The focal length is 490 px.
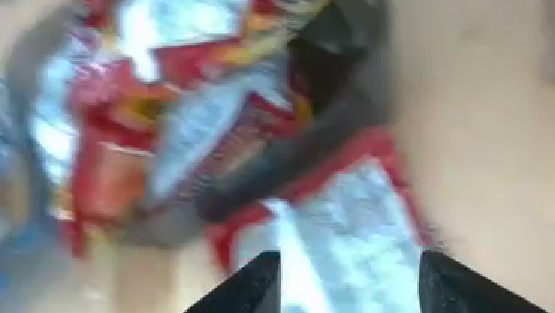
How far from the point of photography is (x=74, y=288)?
0.319m

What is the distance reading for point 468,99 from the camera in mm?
260

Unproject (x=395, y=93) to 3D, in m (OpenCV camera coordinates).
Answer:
(0.068, -0.036, 0.277)

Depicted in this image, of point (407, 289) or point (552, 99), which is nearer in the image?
point (407, 289)

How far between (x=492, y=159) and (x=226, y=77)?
0.141 metres

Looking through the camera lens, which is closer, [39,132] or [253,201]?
[39,132]

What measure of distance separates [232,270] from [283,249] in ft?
0.132

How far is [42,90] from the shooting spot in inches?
9.51

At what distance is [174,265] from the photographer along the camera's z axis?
0.972 feet

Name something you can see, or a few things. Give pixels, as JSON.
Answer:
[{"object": "dark tub", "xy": [343, 32]}]

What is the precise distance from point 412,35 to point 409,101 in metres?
0.042

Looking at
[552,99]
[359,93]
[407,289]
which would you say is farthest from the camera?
[359,93]

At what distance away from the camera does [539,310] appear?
7.3 centimetres

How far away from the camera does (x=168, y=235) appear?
305 mm

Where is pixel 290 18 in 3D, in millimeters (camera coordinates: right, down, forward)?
(6, -56, 203)

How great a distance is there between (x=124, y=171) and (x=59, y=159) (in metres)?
0.031

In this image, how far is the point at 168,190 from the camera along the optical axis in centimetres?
23.4

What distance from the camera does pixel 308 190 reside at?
25.0 cm
